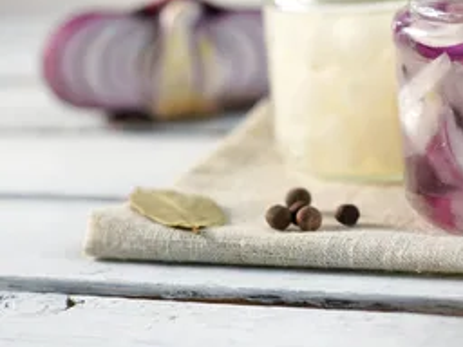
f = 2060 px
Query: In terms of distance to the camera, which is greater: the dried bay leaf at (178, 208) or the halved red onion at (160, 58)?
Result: halved red onion
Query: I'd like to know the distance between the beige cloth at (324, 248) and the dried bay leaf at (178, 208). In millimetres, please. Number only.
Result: 53
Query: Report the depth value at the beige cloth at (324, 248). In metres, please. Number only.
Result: 0.553
